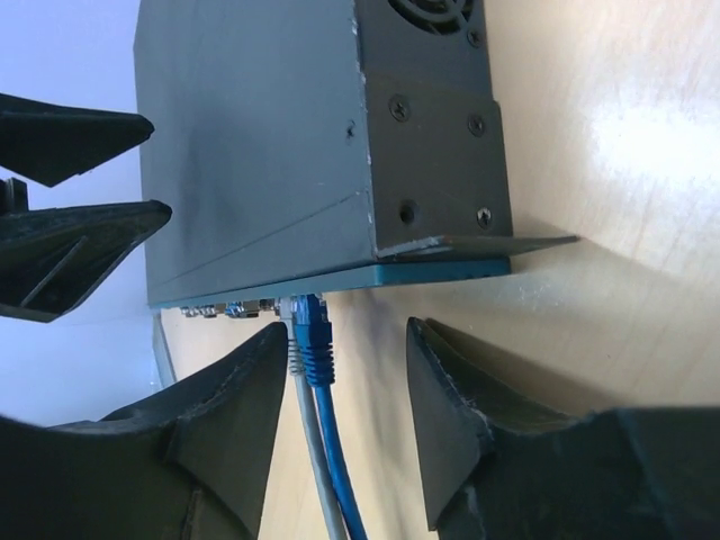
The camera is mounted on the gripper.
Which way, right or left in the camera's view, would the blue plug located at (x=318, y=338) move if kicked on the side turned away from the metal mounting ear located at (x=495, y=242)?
right
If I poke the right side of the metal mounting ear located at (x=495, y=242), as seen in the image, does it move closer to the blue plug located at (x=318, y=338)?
yes
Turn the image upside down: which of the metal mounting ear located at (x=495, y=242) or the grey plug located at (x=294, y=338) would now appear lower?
the metal mounting ear
